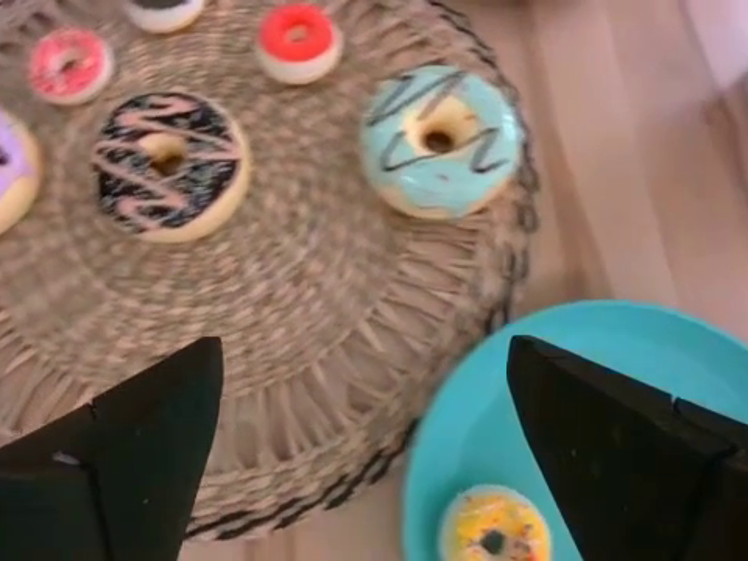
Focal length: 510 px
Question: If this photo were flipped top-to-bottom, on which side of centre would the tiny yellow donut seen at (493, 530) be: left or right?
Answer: right

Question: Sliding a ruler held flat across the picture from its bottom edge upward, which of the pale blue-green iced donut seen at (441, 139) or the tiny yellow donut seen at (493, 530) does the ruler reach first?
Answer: the tiny yellow donut

